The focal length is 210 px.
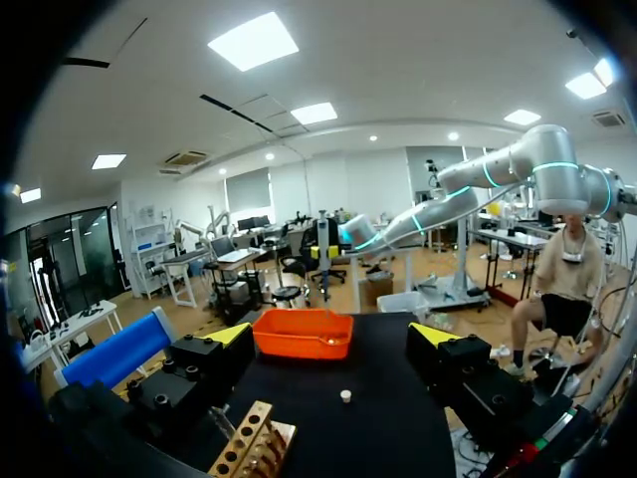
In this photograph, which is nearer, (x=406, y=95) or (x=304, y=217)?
(x=406, y=95)

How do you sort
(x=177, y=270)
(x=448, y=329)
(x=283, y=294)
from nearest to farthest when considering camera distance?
1. (x=448, y=329)
2. (x=283, y=294)
3. (x=177, y=270)

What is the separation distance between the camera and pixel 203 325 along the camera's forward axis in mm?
2150

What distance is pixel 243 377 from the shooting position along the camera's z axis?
462 mm

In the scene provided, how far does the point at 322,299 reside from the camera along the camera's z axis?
265.4 centimetres

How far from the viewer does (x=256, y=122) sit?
105.63 inches

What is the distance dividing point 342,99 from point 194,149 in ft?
8.933

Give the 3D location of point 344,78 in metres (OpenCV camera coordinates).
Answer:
(0.180, -1.909, 1.792)

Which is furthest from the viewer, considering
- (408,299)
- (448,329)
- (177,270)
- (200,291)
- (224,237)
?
(177,270)

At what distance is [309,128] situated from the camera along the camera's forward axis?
3372 millimetres

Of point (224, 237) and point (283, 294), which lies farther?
point (224, 237)

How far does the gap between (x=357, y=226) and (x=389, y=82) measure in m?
2.319

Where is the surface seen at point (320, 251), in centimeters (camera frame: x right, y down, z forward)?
(-1.8, 0.6, 49.7)

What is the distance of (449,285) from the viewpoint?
2228 millimetres

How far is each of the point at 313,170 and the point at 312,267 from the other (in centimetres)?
354.9

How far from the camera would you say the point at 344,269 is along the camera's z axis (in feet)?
12.127

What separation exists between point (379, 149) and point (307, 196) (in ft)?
7.420

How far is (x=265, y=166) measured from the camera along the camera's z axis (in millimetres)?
5428

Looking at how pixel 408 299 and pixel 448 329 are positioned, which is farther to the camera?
pixel 408 299

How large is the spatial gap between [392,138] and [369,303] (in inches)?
142.08

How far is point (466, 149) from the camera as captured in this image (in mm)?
4343

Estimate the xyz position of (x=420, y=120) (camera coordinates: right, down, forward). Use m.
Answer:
(1.638, -2.284, 3.017)

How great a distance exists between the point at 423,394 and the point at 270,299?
8.843ft
